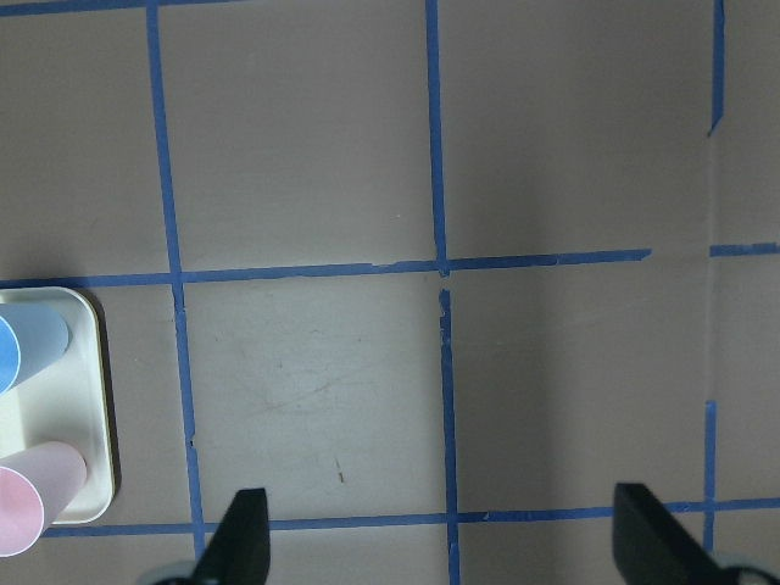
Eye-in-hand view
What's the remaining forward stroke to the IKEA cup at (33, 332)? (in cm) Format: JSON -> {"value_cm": 29.5}
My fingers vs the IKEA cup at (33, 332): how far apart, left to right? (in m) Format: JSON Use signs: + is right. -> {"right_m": -0.306}
